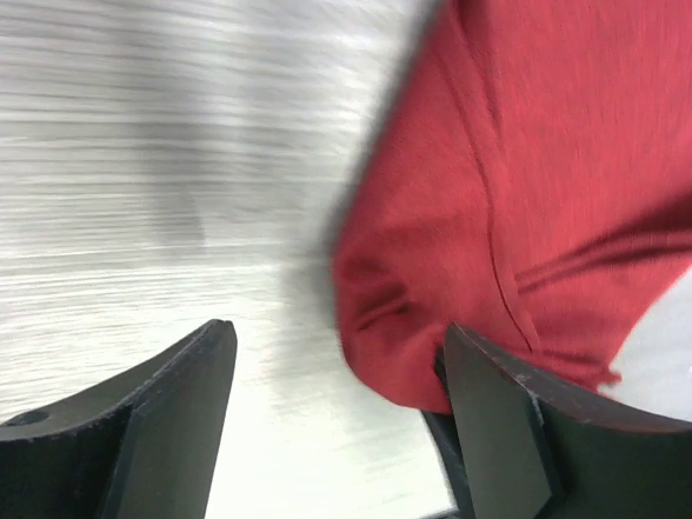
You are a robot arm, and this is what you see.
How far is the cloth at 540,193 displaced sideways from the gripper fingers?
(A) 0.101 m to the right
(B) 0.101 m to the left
(A)
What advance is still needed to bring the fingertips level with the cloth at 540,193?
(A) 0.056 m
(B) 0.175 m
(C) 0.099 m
(C)
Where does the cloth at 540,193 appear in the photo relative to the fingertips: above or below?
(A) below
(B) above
(B)
